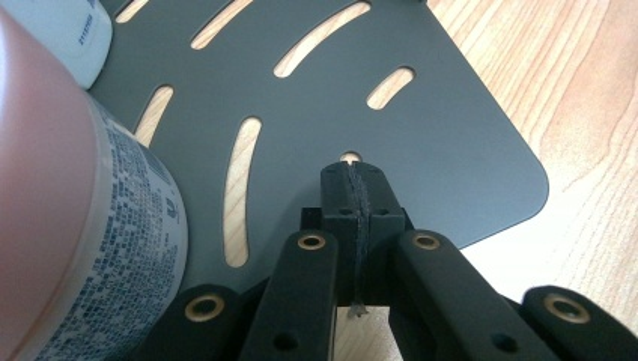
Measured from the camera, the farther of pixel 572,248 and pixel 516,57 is pixel 516,57.
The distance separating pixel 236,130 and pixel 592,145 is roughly 13.4 cm.
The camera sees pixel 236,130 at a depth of 12.5 cm.
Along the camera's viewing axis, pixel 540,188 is 11.4 cm out.
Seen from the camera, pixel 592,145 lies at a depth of 12.1 cm.
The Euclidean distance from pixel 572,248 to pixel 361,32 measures 11.4 cm.
